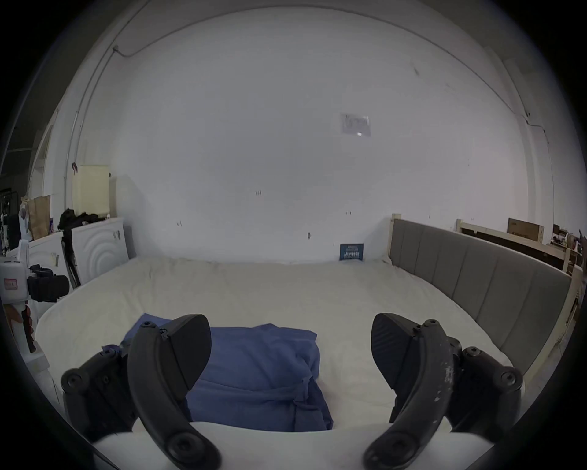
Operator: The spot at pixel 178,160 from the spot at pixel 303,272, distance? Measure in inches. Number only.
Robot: 48.2
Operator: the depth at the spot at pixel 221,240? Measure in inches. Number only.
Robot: 46.2
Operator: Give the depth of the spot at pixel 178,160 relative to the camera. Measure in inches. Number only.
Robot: 41.4
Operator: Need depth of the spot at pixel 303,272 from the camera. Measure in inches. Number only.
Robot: 38.6
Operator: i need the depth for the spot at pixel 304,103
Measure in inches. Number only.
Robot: 39.0
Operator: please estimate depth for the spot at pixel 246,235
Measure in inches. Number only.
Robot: 46.0
